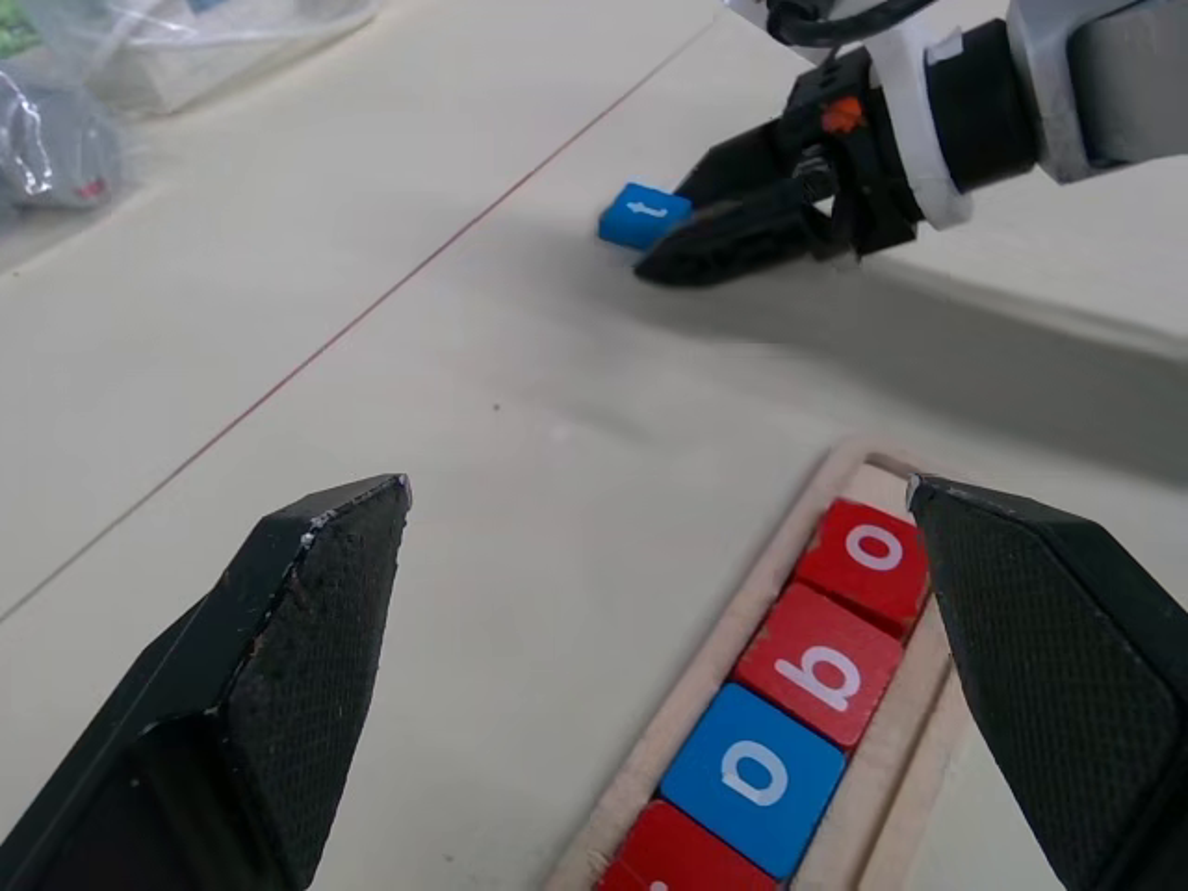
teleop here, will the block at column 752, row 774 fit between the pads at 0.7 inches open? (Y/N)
N

